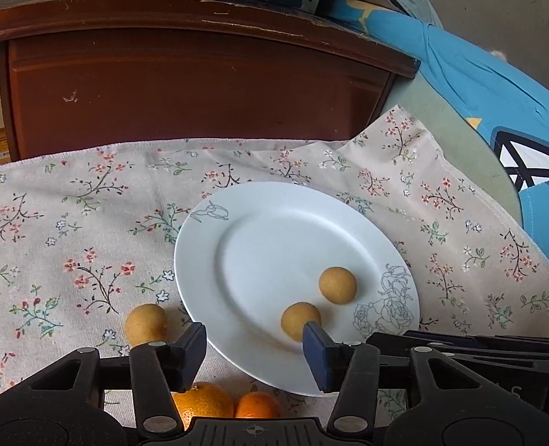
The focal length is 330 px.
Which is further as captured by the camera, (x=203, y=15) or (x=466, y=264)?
(x=466, y=264)

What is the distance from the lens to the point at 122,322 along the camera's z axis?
0.186m

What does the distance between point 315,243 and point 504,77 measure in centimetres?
28.6

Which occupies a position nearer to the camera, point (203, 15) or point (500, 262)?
point (203, 15)

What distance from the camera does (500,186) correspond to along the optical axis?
0.958 feet

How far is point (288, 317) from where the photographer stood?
21.2 cm

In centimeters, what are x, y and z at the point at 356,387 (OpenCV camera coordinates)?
(2.1, 4.1, 7.3)

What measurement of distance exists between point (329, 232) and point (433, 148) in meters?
0.183

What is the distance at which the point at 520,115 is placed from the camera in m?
0.260

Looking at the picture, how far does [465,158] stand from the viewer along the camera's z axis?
0.331 meters

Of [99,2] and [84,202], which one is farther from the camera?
[84,202]

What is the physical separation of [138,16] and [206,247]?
200 millimetres

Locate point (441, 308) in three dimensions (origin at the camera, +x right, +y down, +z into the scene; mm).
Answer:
(161, 78, 274)

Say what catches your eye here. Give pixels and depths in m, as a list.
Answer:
- white plate [255,229]: 0.276 m
- flowery cloth [15,233]: 0.203 m

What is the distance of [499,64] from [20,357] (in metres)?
0.508

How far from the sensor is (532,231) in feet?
0.848

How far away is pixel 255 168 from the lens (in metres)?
0.340

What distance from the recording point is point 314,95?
0.363 m
